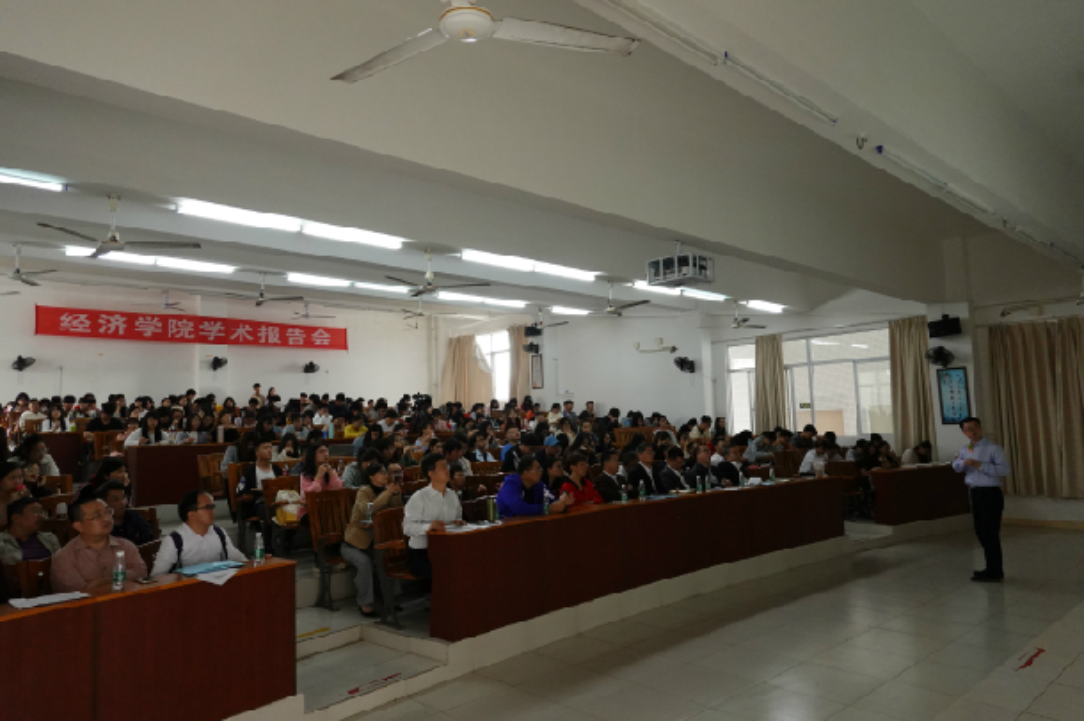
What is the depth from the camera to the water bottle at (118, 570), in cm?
376.4
